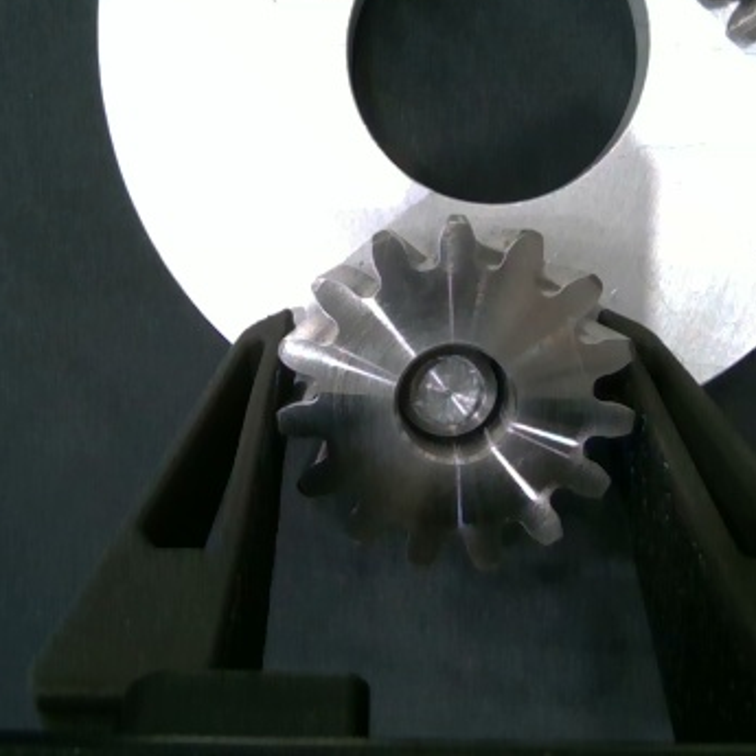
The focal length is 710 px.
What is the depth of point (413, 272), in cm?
9.5
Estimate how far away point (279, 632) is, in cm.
14.9
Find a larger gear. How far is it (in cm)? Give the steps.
Position in the image: (450, 349)
Opposite edges: (452, 528), (462, 219)
Apparent size = √((462 - 452)² + (528 - 219)²) = 309 px
True size ≈ 4.2 cm
Depth = focal length × true size / apparent size = 710 × 4.2 / 309 = 9.7 cm
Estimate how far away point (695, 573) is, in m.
0.08
